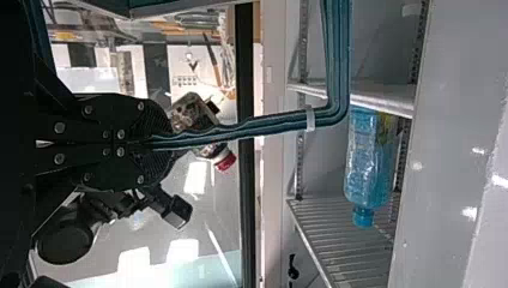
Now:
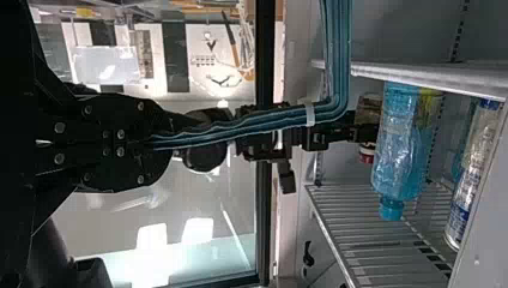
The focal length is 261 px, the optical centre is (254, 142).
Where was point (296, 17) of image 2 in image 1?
[273, 45]
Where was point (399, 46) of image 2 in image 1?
[365, 68]
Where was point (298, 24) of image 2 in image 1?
[274, 50]
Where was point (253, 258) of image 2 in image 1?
[239, 275]
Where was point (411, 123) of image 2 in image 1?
[374, 138]
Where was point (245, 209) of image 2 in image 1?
[229, 225]
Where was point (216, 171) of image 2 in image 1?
[201, 189]
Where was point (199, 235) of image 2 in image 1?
[184, 255]
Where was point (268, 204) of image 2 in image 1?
[252, 220]
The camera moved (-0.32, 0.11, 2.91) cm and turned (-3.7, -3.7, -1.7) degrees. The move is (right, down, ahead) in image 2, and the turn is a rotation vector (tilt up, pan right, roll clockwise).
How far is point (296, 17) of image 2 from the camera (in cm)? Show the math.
Match in image 1: (273, 45)
Lens distortion: small
With the camera's turn undone = (273, 45) rotated by (3.7, 3.7, 1.7) degrees = (294, 25)
Shift in y = 25 - 17 = 8 px, too small to triangulate
Estimated depth ≈ 51.7 cm
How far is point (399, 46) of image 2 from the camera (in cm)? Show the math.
Match in image 1: (365, 68)
Lens distortion: small
With the camera's turn undone = (365, 68) rotated by (3.7, 3.7, 1.7) degrees = (391, 51)
Shift in x = 391 - 399 = -8 px, too small to triangulate
Estimated depth ≈ 54.5 cm
